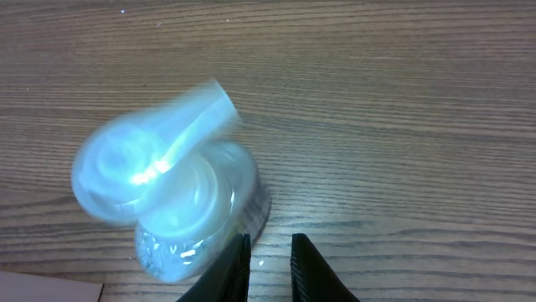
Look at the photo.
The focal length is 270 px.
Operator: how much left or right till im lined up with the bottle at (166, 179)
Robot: left 1.9 in
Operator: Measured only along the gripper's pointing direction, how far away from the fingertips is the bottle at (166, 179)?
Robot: ~1.6 in
